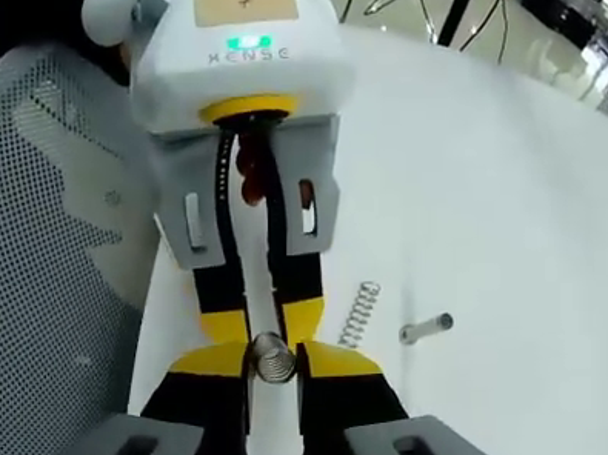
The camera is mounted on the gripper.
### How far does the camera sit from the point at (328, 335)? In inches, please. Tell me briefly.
In this image, the depth of the point at (328, 335) is roughly 9.2 inches.

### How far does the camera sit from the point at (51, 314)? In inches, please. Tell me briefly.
In this image, the depth of the point at (51, 314) is roughly 6.4 inches.

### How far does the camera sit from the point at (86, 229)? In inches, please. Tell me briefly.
In this image, the depth of the point at (86, 229) is roughly 7.7 inches.

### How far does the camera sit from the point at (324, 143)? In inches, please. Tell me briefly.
In this image, the depth of the point at (324, 143) is roughly 5.5 inches.

